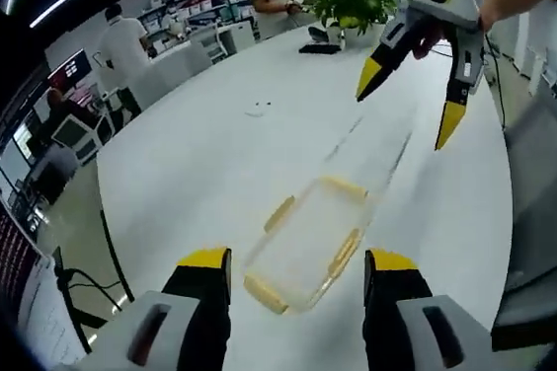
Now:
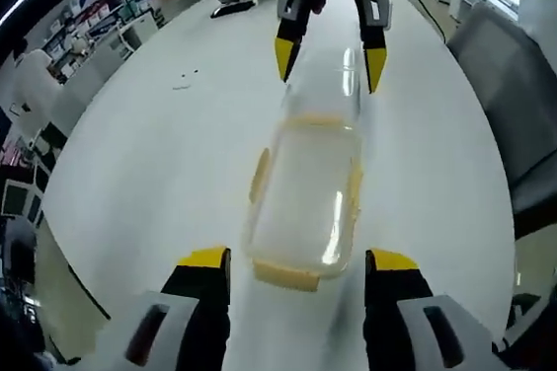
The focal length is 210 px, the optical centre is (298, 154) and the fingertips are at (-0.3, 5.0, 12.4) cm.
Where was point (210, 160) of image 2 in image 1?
[251, 186]
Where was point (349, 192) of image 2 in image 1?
[340, 253]
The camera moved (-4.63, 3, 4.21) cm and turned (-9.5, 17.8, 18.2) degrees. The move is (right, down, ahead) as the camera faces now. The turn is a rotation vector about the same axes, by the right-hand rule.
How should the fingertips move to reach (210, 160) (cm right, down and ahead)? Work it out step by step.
In image 1: (251, 186)
Lens distortion: too large to triangulate
Depth by eye ≈ 26.4 cm
Right of the camera ≈ -11.8 cm
Down from the camera ≈ 0.8 cm
From the fingertips = (right, down, depth) − fingertips = (-11.8, 0.8, 26.4) − (-0.3, 5.0, 12.4) = (-11.5, -4.2, 14.0) cm
Would the fingertips close on that exact spot? no
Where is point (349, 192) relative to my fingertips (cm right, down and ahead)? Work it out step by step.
In image 1: (340, 253)
Lens distortion: too large to triangulate
Depth by eye ≈ 21.8 cm
Right of the camera ≈ 5.4 cm
Down from the camera ≈ 4.1 cm
From the fingertips = (right, down, depth) − fingertips = (5.4, 4.1, 21.8) − (-0.3, 5.0, 12.4) = (5.7, -0.9, 9.4) cm
Would the fingertips close on that exact spot? no
